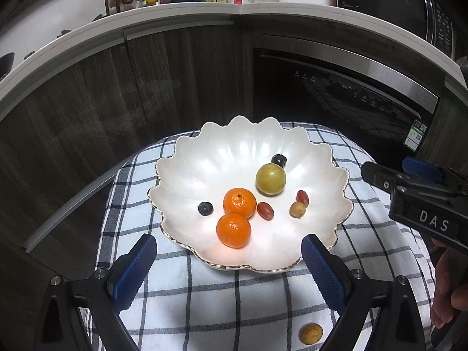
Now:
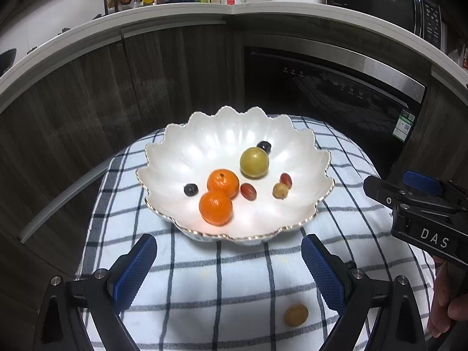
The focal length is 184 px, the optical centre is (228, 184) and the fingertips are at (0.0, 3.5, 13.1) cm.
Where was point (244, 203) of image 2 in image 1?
[261, 223]
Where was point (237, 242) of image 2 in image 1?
[260, 273]
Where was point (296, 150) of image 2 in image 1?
[312, 165]
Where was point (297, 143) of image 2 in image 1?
[314, 157]
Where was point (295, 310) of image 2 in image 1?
[310, 329]
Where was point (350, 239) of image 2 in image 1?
[364, 258]
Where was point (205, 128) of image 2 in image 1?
[217, 139]
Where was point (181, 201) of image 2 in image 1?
[197, 223]
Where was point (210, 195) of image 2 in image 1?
[228, 219]
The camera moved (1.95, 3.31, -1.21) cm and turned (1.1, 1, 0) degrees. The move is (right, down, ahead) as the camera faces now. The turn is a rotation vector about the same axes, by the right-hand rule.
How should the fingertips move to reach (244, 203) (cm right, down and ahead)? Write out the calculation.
Match in image 1: (261, 223)
Lens distortion: small
Without the rotation = (261, 223) rotated by (-1.1, -1, 0) degrees = (258, 227)
Shift in y = 227 - 203 = 24 px
Pixels from centre = 227 - 184 = 43 px
Depth = (focal length · move down - pixels from centre · move ahead) / shift = (184 · 3.31 - 43 · (-1.21)) / 24 = (609.04 - (-52.03)) / 24 = 661.07 / 24 = 27.5 cm
Right of the camera = (x - centre x) · depth / focal length = (244 - 228) · 27.5 / 184 = 2.4 cm
Down from the camera = (y - centre y) · depth / focal length = (203 - 184) · 27.5 / 184 = 2.8 cm
From the fingertips = (right, down, depth) - fingertips = (2.4, 2.8, 27.5) - (0.0, 3.5, 13.1) = (2.4, -0.7, 14.4) cm
Between the fingers? no
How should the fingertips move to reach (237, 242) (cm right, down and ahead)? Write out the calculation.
Match in image 1: (260, 273)
Lens distortion: too large to triangulate
Estimated depth ≈ 17.3 cm
Right of the camera ≈ 0.8 cm
Down from the camera ≈ 5.7 cm
From the fingertips = (right, down, depth) - fingertips = (0.8, 5.7, 17.3) - (0.0, 3.5, 13.1) = (0.8, 2.2, 4.2) cm
Between the fingers? no
